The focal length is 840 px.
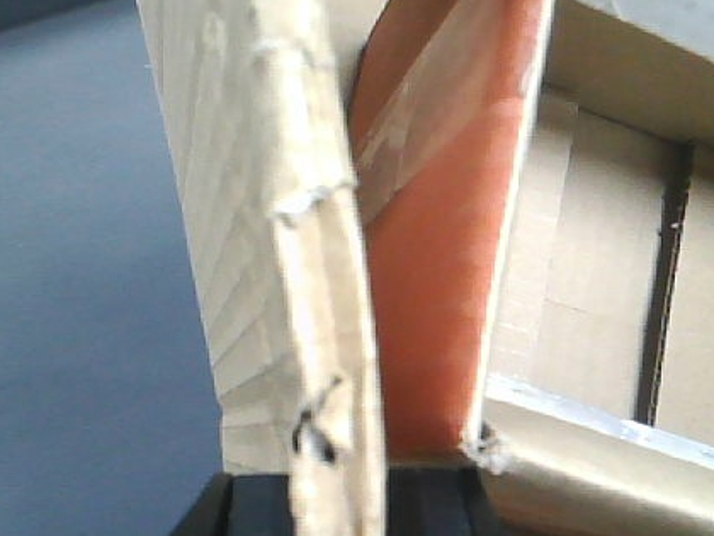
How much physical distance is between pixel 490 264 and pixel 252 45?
0.048 meters

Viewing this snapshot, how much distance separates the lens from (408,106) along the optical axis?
0.176m

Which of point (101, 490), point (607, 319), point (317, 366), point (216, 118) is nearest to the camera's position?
point (317, 366)

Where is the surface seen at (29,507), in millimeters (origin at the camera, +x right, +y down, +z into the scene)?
(-204, 150, 516)

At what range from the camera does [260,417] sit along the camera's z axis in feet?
0.413

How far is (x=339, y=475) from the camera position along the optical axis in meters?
0.085

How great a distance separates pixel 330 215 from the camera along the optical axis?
0.088 m

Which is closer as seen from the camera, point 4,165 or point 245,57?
point 245,57

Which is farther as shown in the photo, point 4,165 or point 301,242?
point 4,165

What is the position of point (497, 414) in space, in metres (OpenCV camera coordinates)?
(0.023, 0.024, 0.138)

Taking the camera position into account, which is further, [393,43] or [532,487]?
[393,43]

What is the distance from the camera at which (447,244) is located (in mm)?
129

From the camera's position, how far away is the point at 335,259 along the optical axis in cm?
8.8

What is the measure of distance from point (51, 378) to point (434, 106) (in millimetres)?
479

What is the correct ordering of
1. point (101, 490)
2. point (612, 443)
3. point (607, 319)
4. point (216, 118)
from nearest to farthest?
point (216, 118), point (612, 443), point (607, 319), point (101, 490)

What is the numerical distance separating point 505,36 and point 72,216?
58.0cm

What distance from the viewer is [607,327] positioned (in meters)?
0.304

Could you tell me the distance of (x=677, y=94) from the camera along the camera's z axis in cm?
32.3

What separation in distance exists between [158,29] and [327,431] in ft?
0.348

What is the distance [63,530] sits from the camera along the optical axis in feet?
1.688

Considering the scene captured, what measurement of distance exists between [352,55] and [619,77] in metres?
0.114

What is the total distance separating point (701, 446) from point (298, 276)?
9.97 inches

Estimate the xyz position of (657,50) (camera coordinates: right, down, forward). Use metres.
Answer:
(0.108, -0.078, 0.309)
